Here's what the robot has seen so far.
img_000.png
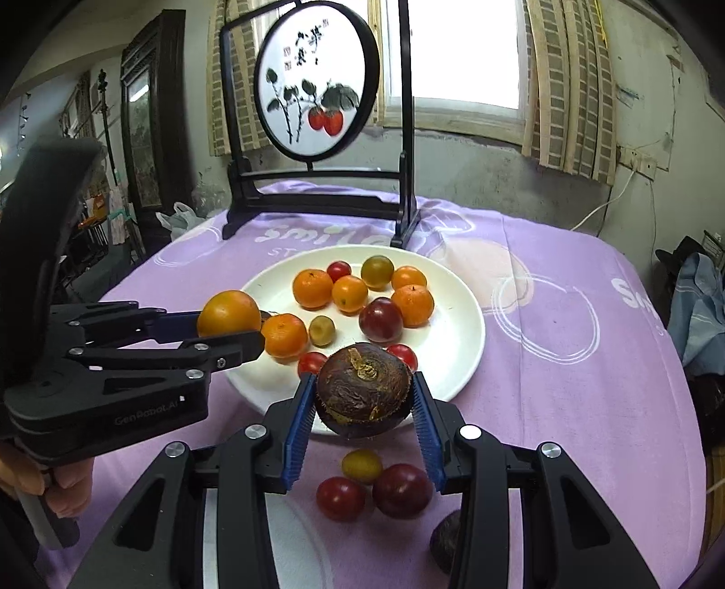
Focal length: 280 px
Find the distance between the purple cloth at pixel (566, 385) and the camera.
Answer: About 205 millimetres.
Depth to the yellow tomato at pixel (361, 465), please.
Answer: About 165 millimetres.
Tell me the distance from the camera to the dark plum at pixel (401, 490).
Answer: About 139 millimetres.
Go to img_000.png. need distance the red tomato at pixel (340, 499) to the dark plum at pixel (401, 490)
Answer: About 38 millimetres.
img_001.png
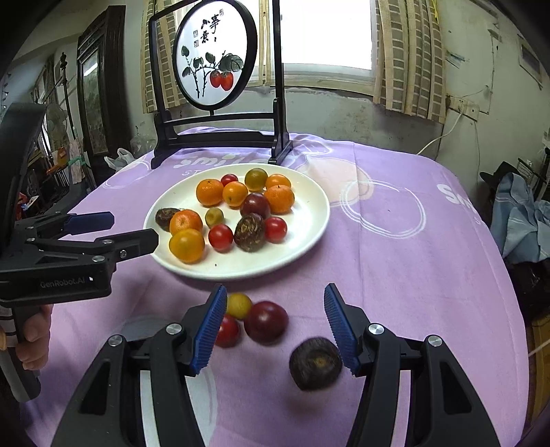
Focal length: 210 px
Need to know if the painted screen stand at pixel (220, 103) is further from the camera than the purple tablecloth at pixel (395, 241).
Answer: Yes.
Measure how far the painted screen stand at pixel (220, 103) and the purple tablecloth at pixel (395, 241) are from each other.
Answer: About 436 millimetres.
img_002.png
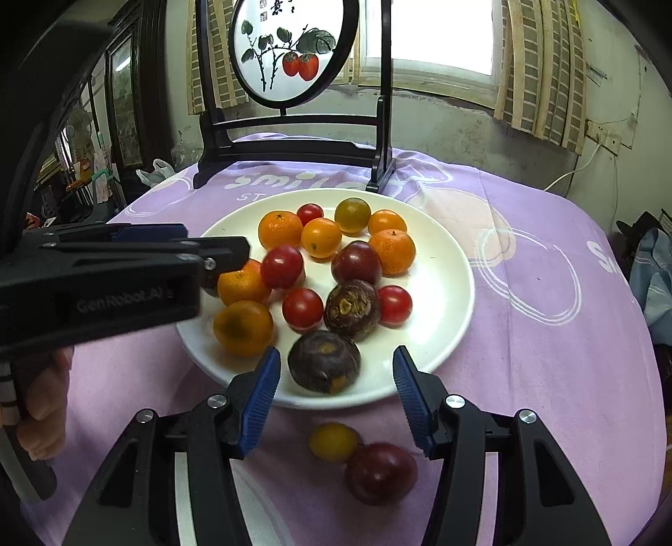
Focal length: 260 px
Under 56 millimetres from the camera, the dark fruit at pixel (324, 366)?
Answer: No.
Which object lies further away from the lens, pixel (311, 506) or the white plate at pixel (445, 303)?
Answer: The white plate at pixel (445, 303).
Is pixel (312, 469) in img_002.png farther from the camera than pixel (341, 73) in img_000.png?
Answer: No.
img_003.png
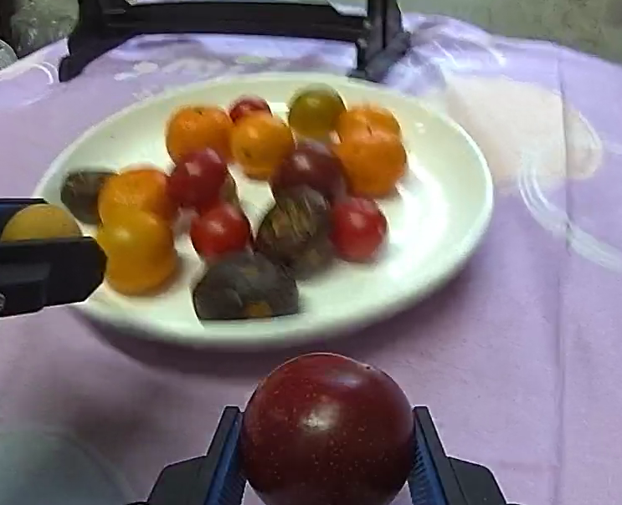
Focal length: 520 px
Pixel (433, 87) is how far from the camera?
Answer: About 412 millimetres.
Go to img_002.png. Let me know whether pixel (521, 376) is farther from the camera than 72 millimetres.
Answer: Yes.
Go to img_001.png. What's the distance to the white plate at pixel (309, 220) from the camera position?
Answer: About 279 millimetres.
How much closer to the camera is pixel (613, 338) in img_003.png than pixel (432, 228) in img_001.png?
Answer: 50 millimetres.
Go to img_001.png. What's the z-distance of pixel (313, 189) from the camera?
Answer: About 309 millimetres.
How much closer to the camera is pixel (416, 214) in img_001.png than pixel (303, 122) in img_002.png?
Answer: 66 millimetres.
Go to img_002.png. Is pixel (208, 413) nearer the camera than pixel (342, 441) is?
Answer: Yes.
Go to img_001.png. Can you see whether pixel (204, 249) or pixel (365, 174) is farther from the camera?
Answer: Pixel (365, 174).
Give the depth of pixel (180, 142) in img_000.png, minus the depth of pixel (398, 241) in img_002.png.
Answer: 880 millimetres.
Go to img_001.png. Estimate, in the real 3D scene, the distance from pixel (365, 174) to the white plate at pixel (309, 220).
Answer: About 187 millimetres.
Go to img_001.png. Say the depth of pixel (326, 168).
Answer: About 391 millimetres.
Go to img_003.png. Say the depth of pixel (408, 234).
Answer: About 266 millimetres.
